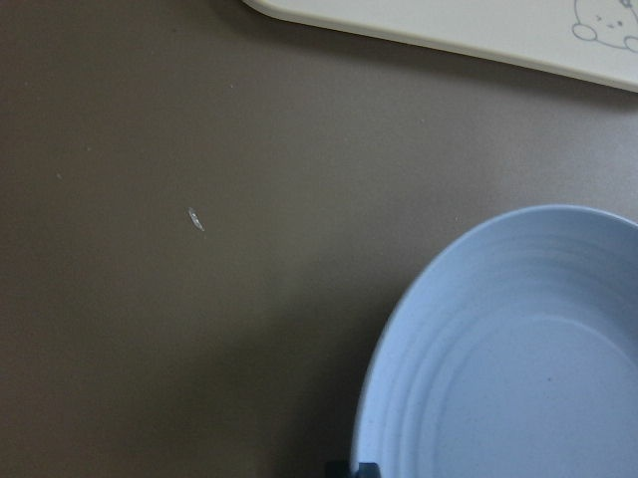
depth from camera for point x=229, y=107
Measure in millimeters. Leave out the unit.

213

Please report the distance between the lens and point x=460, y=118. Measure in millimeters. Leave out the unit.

248

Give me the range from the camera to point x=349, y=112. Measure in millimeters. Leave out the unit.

230

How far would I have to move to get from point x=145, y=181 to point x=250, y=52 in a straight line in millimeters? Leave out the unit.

82

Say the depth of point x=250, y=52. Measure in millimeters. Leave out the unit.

222

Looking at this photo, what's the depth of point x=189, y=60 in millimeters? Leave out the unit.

213

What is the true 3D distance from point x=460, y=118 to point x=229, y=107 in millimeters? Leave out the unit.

121

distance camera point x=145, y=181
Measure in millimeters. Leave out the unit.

194

